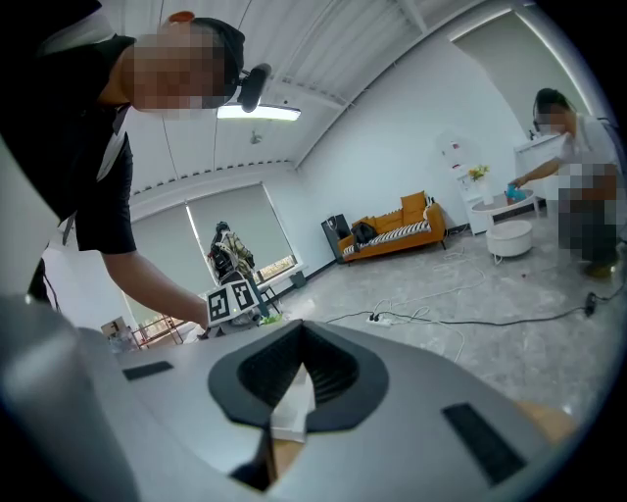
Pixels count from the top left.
The vector from the surface at (289, 202) to the surface at (181, 183) has a length of 246 cm.
The vector from the surface at (182, 190) to the surface at (180, 202) has a length of 25 cm.
The vector from the surface at (299, 131) to the surface at (187, 148) has a length of 219 cm.
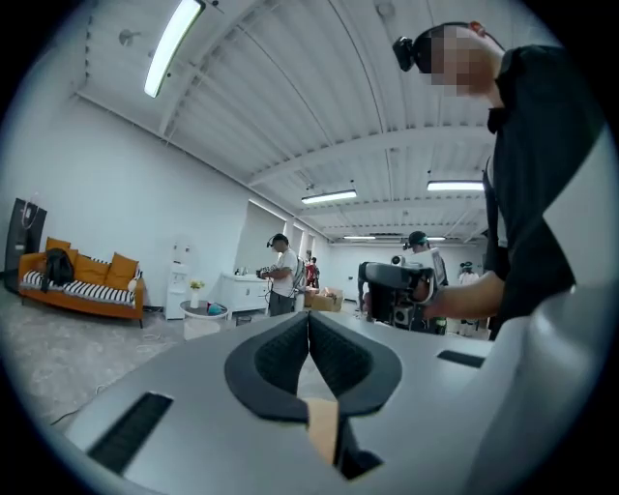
The vector from the surface at (340, 138) to the surface at (332, 124) has a length of 28 cm.
The vector from the surface at (352, 274) to the surface at (242, 180) has a length of 460 cm.
The vector from the surface at (322, 275) to the surface at (258, 170) has a length of 423 cm.
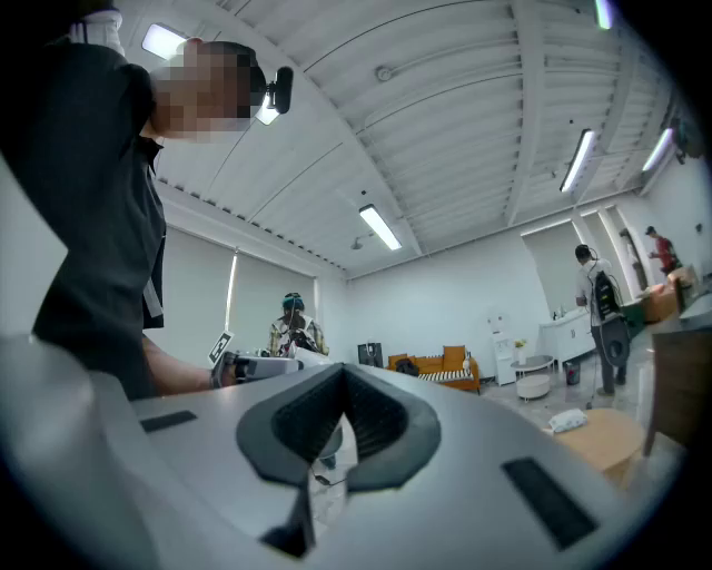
The vector from the surface at (484, 200) to the surface at (433, 349) has a length of 295 cm.
The vector from the surface at (240, 164) to the surface at (339, 321) has a length of 351 cm.
The vector from the surface at (264, 190) to the surface at (309, 262) has a length of 177 cm.
